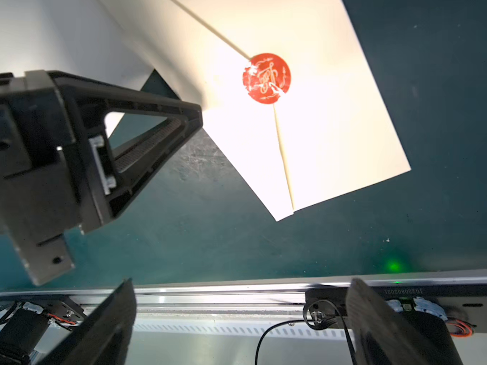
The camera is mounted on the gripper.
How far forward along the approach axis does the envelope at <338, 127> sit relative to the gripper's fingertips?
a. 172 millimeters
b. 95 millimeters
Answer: b
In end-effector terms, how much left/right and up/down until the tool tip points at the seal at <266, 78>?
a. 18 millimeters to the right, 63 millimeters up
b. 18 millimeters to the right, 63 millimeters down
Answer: a
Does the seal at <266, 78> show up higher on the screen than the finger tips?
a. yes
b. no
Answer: a
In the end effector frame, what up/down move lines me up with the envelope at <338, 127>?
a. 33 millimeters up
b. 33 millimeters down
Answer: a
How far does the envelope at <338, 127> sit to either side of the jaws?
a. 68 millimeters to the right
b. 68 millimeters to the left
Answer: a
